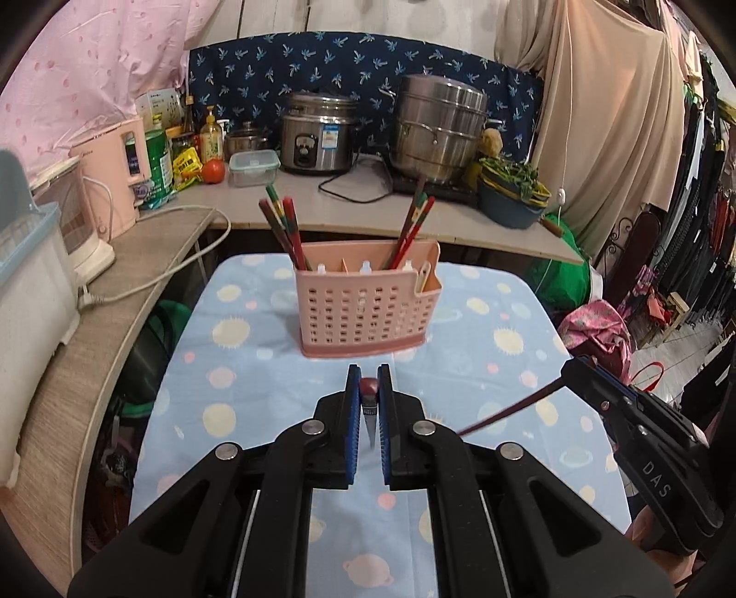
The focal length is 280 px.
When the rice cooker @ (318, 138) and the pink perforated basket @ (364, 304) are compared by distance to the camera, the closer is the pink perforated basket.
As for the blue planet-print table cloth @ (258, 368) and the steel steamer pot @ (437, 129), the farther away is the steel steamer pot.
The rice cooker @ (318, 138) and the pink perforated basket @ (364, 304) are 25 inches apart.
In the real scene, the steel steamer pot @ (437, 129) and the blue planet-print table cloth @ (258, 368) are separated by 28 inches, point to point.
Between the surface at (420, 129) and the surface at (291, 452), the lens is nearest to the surface at (291, 452).
